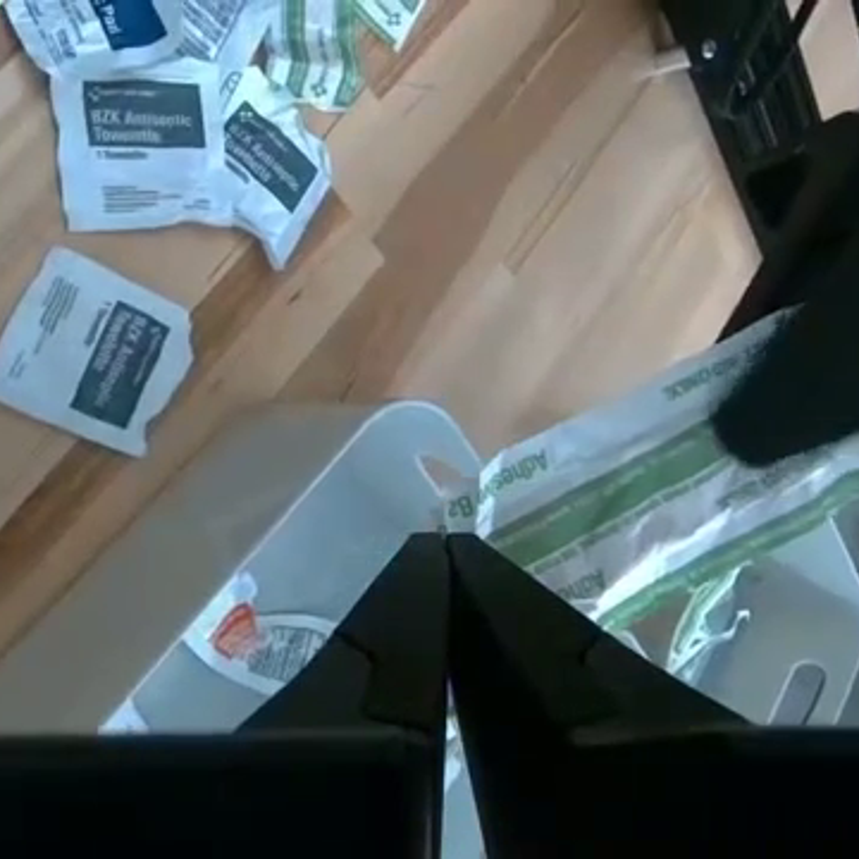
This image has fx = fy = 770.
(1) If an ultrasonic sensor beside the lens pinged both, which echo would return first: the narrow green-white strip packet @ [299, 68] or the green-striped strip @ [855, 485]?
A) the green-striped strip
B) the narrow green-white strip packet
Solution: A) the green-striped strip
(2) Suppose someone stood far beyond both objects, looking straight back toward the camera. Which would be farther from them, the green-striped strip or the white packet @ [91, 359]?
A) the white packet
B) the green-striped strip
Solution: B) the green-striped strip
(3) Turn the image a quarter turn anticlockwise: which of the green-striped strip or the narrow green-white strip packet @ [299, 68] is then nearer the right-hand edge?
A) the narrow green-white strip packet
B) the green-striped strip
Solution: B) the green-striped strip
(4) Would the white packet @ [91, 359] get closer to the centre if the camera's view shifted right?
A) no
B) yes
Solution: A) no
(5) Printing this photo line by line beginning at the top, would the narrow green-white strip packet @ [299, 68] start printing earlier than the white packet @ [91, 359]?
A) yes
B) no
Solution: A) yes
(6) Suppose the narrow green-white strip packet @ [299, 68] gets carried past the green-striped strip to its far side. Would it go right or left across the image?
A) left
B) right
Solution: B) right
